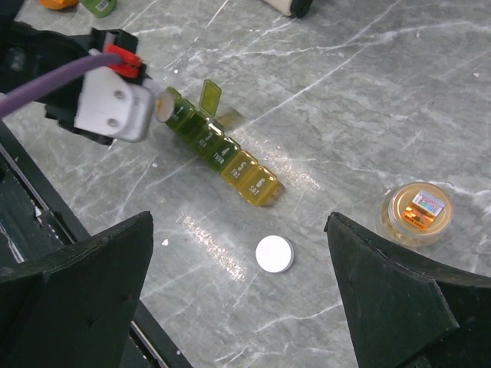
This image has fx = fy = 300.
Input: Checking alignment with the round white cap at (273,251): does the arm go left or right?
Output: right
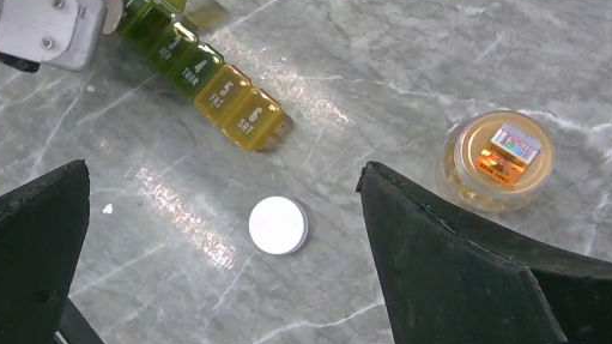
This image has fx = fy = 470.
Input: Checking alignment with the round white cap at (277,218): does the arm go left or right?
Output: right
